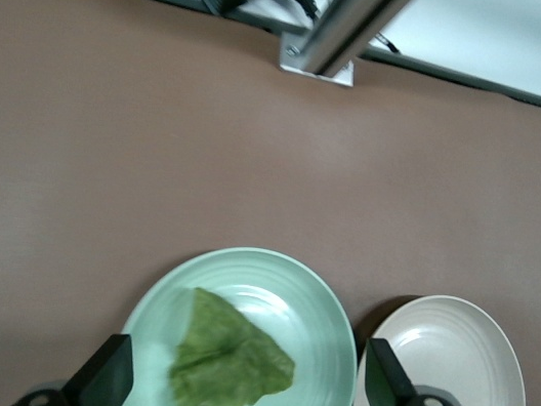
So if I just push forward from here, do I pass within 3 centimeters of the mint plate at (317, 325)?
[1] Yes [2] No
2
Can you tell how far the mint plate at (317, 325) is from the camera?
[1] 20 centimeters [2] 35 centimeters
2
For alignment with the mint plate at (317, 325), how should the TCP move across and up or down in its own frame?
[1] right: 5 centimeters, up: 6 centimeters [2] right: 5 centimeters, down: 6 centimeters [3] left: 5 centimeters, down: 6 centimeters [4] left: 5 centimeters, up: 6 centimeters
2
